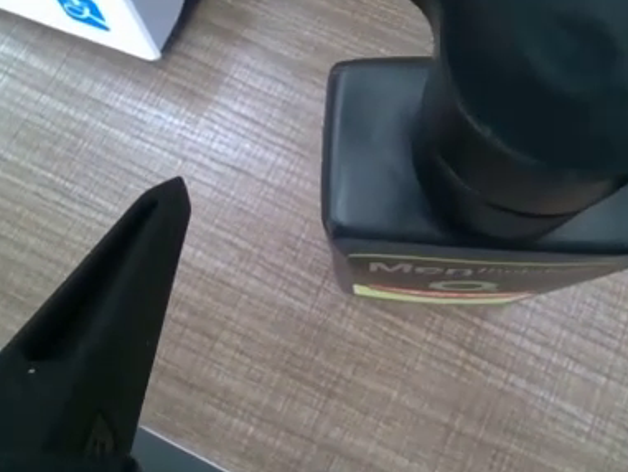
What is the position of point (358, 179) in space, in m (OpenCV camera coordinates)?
(0.007, -0.009, 0.083)

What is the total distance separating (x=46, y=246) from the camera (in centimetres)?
19.1

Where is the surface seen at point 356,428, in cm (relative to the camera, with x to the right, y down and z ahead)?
(1.4, 6.0, 17.1)

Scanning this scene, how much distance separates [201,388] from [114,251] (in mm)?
93

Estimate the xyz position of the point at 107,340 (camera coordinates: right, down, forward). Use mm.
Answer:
(-30, 15, 82)

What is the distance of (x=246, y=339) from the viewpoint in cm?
17.9

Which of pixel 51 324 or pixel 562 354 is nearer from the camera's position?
pixel 51 324

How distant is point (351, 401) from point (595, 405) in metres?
0.078

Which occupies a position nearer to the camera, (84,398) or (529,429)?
(84,398)

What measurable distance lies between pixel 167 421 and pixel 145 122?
0.103 m

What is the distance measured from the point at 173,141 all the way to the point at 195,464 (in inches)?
4.28

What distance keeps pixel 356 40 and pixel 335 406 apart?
0.430ft

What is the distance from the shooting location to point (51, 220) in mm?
193

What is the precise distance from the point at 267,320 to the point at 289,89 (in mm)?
84

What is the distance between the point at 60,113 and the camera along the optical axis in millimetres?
202

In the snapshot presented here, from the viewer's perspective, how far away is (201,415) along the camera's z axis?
0.576ft

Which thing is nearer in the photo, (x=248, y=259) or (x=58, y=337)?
(x=58, y=337)

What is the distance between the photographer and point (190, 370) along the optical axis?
179mm

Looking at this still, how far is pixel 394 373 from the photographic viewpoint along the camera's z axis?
17.4 cm

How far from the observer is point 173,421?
0.577 ft

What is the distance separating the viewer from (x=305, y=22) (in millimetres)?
203
